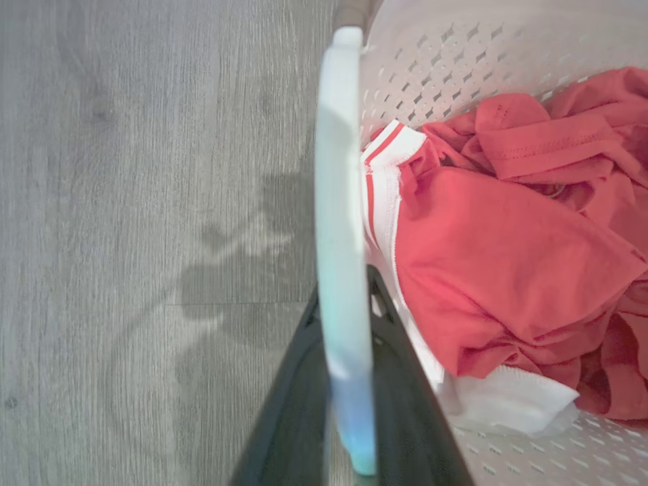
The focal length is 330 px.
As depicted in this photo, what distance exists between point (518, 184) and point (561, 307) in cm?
6.8

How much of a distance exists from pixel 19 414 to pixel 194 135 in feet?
0.850

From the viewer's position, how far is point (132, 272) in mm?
275

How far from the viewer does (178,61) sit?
28.0 cm

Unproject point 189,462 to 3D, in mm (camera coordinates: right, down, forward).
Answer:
(-105, 173, 270)

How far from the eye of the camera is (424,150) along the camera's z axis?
0.563ft

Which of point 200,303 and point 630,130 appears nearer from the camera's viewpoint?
point 630,130

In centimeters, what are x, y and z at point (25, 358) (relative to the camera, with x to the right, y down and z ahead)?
(-23.3, 9.1, 27.5)

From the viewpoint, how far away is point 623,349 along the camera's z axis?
6.84 inches

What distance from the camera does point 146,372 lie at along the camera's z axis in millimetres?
272

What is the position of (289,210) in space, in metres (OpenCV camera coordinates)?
(-0.028, -0.026, 0.272)

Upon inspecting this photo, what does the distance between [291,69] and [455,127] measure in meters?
0.166

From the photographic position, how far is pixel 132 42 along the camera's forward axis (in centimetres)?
28.2

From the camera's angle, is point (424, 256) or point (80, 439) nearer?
point (424, 256)

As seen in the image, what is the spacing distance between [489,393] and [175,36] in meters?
0.350

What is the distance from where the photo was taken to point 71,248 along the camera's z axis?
27.7 centimetres

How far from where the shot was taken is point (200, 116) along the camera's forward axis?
0.278 m

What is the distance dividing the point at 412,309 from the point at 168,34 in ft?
0.974

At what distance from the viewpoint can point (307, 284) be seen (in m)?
0.271

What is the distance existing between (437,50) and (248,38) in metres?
0.203

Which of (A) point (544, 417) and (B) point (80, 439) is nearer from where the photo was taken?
(A) point (544, 417)
